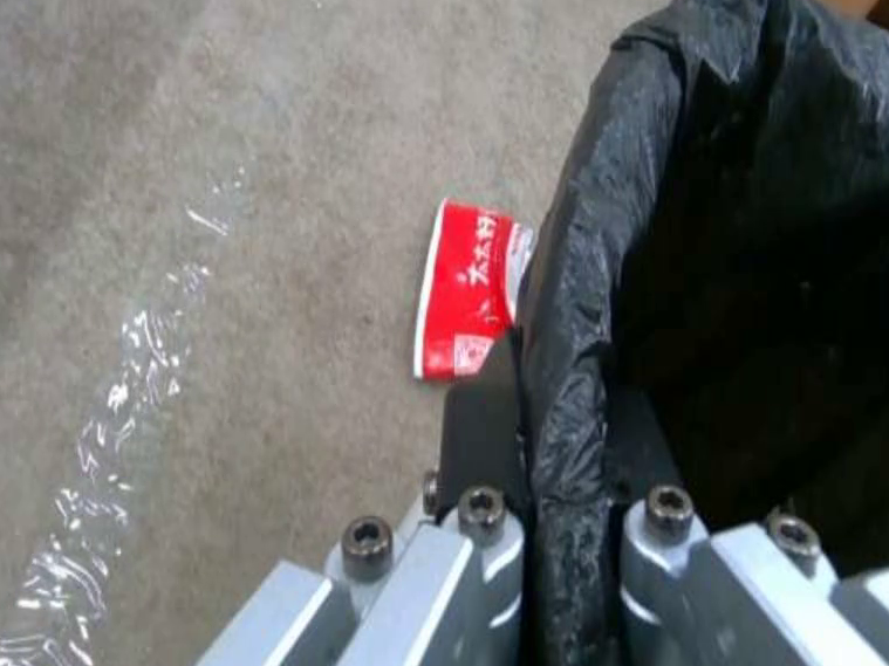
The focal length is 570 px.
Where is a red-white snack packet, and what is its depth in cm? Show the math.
Position in the image: (480, 248)
Endpoints: (451, 376), (489, 210)
Apparent span = sqrt((489 - 451)^2 + (376 - 210)^2) = 170 px
Physical span ≈ 14.7 cm
Depth = focal length * physical span / apparent span = 570 * 14.7 / 170 = 49.3 cm
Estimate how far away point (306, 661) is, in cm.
7.4
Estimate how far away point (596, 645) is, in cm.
8.6
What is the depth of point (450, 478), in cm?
9.6
